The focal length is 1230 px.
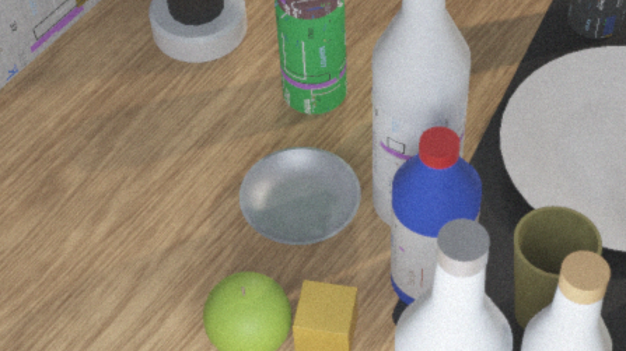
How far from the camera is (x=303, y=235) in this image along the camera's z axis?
1078 millimetres

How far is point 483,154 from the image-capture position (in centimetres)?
112.9

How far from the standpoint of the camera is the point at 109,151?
1149 millimetres

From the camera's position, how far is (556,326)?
81.8 centimetres

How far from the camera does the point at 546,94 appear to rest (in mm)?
1151

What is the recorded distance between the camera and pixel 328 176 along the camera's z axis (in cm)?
111.2

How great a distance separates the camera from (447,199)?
0.92 meters

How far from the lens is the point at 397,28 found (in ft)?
3.01

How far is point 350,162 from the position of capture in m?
1.13
